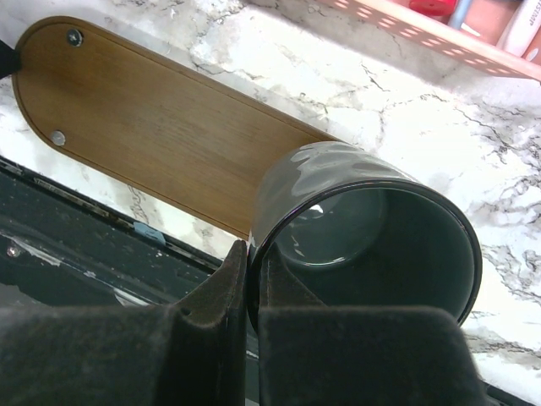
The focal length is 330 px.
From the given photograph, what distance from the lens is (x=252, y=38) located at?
0.240m

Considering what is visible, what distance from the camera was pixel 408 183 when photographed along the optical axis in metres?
0.111

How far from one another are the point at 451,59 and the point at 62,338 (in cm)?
26.7

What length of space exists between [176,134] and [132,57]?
59mm

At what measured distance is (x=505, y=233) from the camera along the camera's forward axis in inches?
10.29

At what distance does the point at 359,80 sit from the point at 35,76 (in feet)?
0.788

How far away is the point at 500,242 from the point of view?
26.4cm

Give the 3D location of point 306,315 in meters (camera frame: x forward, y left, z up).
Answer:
(0.033, -0.003, -0.011)

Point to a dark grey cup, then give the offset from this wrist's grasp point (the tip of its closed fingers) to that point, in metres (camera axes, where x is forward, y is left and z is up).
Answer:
(363, 228), offset (0.055, -0.062, 0.005)

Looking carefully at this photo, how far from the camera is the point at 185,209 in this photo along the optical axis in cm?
26.4

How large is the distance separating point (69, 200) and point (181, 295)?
139 millimetres

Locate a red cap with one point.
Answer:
(431,7)

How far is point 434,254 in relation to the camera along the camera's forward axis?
0.149m

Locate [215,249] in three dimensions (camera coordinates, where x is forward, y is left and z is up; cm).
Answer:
(30.2, 5.3, -4.1)

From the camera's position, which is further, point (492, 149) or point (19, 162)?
point (19, 162)

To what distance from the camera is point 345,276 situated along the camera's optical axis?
0.635ft

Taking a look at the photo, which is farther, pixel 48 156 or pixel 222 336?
pixel 48 156

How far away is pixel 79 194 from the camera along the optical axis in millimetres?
305

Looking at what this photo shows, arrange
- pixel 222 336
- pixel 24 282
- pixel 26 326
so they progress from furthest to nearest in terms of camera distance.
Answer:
pixel 24 282
pixel 222 336
pixel 26 326
